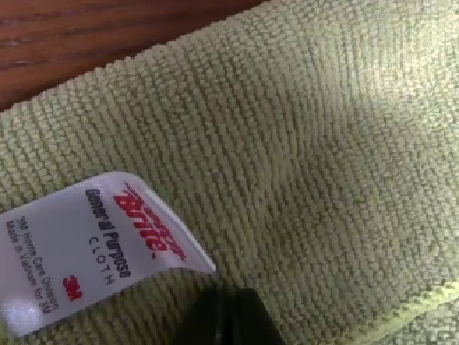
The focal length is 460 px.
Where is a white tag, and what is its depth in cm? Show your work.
Pixel: (62, 252)
Opposite edges: (67, 187), (104, 298)
Size in the image = √((104 - 67)² + (298 - 187)²) = 117 px
Physical size ≈ 2.3 cm
Distance from the camera = focal length · physical size / size in the image = 460 · 2.3 / 117 = 9.0 cm
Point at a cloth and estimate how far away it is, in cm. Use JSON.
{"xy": [394, 136], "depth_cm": 10.3}
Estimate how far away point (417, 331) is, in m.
0.098
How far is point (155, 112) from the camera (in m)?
0.095
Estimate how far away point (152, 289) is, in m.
0.090
